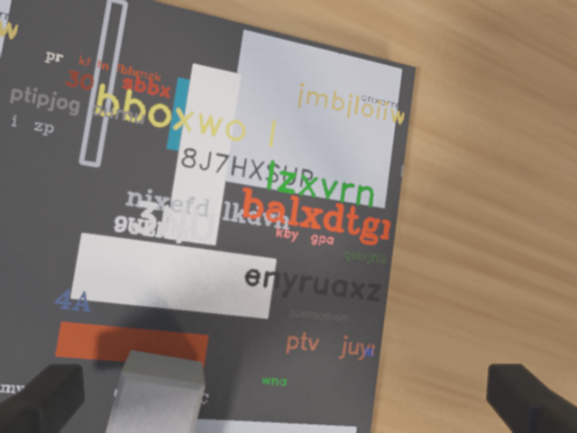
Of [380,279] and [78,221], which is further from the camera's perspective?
[380,279]

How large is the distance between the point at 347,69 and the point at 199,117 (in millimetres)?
53

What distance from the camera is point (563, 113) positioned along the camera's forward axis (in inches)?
7.22

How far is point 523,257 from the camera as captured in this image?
0.177 m

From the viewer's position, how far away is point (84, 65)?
132 millimetres

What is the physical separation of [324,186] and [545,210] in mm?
98

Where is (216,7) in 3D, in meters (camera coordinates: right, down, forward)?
(-0.024, -0.071, 0.152)

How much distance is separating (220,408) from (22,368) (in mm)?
58

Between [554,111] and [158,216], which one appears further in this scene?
[554,111]

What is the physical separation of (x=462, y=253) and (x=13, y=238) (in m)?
0.151

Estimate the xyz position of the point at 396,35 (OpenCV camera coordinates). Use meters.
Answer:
(0.040, -0.068, 0.167)

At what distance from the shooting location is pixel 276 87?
5.72 inches

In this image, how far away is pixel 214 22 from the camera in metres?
0.141

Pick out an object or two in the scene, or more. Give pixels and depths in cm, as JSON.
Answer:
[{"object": "book", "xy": [196, 209], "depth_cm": 13.8}]

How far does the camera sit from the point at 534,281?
17.7 cm

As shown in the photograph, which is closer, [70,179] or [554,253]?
[70,179]

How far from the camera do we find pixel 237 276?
0.140 m

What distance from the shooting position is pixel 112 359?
5.16 inches
